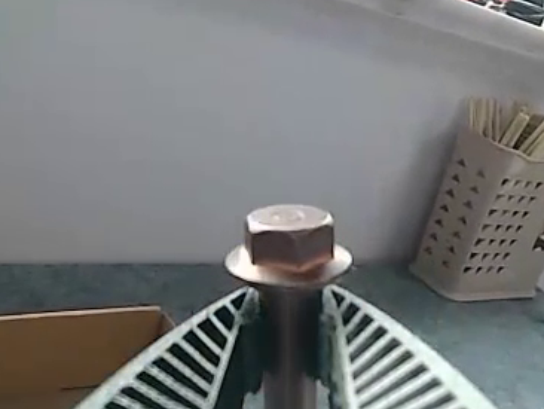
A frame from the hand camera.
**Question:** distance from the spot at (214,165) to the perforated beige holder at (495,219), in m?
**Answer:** roughly 0.271 meters

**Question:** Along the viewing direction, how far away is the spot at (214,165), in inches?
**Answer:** About 20.7 inches from the camera.

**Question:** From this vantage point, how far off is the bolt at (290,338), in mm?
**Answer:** The depth is 125 millimeters.

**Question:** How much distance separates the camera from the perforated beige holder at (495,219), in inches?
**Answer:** I'd say 24.2 inches.

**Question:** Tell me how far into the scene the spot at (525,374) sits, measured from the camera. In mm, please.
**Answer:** The camera is 553 millimeters from the spot at (525,374).

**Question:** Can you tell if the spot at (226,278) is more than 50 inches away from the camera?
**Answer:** no

